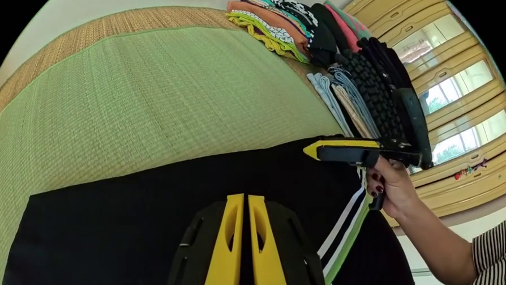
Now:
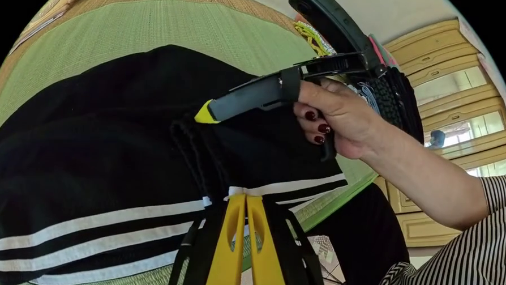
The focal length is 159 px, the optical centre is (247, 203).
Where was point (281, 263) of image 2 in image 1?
on the gripper
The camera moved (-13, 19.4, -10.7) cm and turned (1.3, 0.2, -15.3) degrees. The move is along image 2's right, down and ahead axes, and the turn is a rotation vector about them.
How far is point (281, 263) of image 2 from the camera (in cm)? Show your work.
In image 1: it moves with the camera, so can't triangulate
Estimated depth: about 7.5 cm
